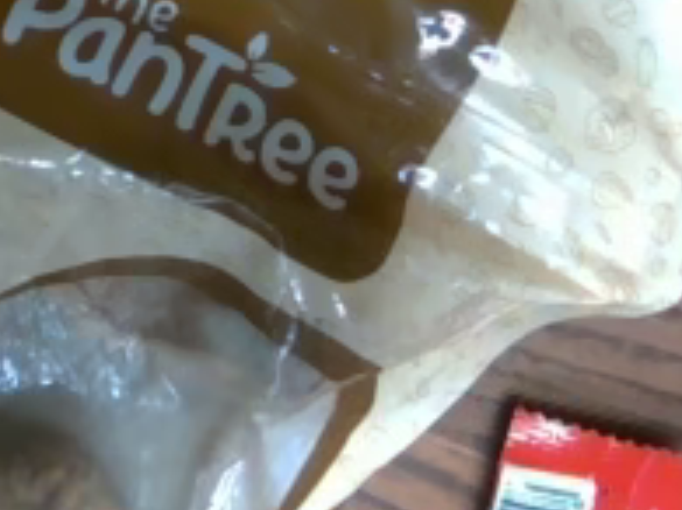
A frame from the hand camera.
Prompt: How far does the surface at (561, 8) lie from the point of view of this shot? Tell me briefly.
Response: The camera is 0.163 m from the surface at (561, 8).

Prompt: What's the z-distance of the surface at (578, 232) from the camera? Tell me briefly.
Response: Its depth is about 0.168 m.

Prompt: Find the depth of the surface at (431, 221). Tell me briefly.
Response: It's roughly 0.161 m from the lens.

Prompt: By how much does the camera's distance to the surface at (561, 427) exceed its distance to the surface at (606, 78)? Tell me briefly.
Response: Around 0.035 m, I think.

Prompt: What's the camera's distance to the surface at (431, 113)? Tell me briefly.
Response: Around 0.160 m.

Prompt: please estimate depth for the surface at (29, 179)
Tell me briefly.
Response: The camera is 0.152 m from the surface at (29, 179).

